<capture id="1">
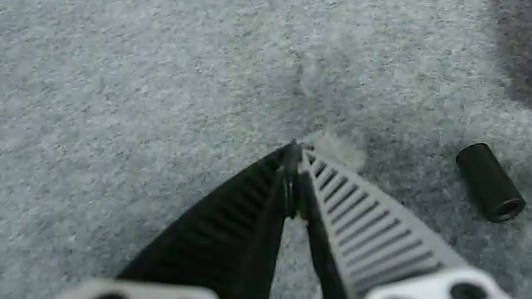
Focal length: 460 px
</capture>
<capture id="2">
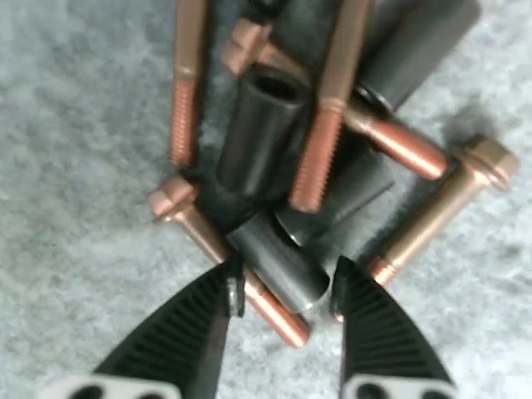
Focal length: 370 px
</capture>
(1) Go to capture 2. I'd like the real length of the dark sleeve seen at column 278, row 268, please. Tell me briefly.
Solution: around 1.3 inches
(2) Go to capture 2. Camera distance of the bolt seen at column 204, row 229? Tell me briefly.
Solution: Depth: 4.6 inches.
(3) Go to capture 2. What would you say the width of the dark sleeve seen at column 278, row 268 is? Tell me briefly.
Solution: Around 0.6 inches across.
